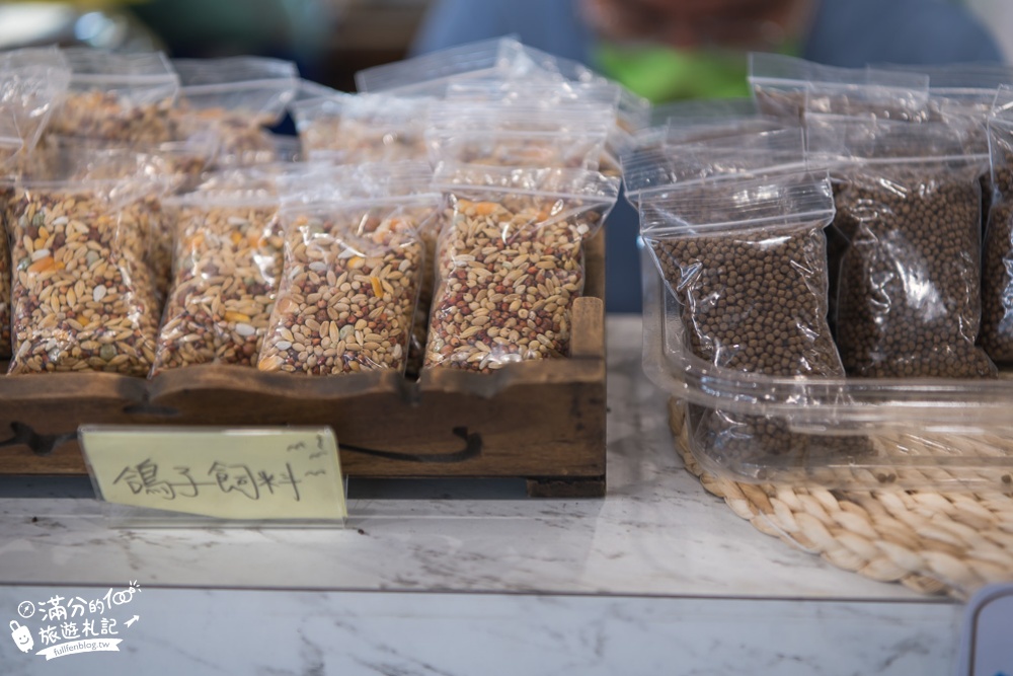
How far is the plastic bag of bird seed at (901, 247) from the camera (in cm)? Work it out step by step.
Opposite edges: (900, 121), (900, 377)
True span ≈ 9.4 cm
Span in pixels = 377 - 121 = 256 px
Focal length ≈ 1600 px
Depth = focal length × true span / span in pixels = 1600 × 9.4 / 256 = 58.8 cm
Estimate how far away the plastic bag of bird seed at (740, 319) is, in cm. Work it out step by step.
Opposite edges: (732, 180), (771, 460)
True span ≈ 10.1 cm
Span in pixels = √((771 - 732)² + (460 - 180)²) = 283 px
Depth = focal length × true span / span in pixels = 1600 × 10.1 / 283 = 57.1 cm
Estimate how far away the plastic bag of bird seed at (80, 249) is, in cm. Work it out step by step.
Opposite edges: (90, 150), (90, 371)
True span ≈ 8.2 cm
Span in pixels = 371 - 150 = 221 px
Depth = focal length × true span / span in pixels = 1600 × 8.2 / 221 = 59.4 cm
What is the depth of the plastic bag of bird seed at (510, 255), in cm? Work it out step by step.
Opposite edges: (494, 166), (494, 370)
True span ≈ 7.5 cm
Span in pixels = 370 - 166 = 204 px
Depth = focal length × true span / span in pixels = 1600 × 7.5 / 204 = 58.8 cm
